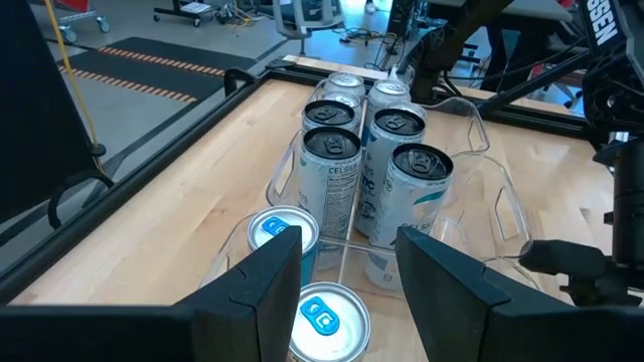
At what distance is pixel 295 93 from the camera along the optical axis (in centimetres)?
75.4

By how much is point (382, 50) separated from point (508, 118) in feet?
9.838

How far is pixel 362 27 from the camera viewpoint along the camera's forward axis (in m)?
3.811

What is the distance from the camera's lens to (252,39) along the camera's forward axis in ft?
12.589

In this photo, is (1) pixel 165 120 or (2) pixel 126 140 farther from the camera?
(1) pixel 165 120

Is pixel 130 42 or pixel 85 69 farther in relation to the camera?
pixel 130 42

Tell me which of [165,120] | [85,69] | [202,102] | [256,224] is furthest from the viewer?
[85,69]

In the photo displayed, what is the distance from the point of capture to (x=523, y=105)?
2.601 ft

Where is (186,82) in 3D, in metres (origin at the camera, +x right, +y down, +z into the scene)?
(-1.198, -0.882, 2.814)

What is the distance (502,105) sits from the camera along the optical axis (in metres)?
0.722

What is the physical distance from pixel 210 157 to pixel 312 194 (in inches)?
11.81

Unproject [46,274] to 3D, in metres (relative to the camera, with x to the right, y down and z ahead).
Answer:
(-0.301, 0.097, 0.350)

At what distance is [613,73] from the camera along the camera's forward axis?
290 mm

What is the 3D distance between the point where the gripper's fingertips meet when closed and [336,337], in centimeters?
9.9

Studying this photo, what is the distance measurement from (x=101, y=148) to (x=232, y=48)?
2.447 metres

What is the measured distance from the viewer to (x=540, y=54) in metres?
1.088

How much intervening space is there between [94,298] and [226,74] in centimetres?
56.5

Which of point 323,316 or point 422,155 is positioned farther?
point 422,155

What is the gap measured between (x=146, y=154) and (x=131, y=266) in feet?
6.114

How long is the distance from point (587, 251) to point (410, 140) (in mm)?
173

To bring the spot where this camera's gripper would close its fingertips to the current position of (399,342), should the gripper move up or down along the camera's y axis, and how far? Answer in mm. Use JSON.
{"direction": "down", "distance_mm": 139}

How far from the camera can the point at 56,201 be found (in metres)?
1.286

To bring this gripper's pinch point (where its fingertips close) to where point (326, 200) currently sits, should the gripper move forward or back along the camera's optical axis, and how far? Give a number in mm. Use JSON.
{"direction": "forward", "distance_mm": 191}

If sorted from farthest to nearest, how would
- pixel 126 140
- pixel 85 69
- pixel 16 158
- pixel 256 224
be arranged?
1. pixel 85 69
2. pixel 126 140
3. pixel 16 158
4. pixel 256 224

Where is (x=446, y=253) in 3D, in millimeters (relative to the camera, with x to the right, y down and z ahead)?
(31, 18, 82)

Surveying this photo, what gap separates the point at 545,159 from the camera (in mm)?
614

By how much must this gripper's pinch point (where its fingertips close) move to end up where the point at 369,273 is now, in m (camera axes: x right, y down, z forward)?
(0.040, 0.080, 0.256)
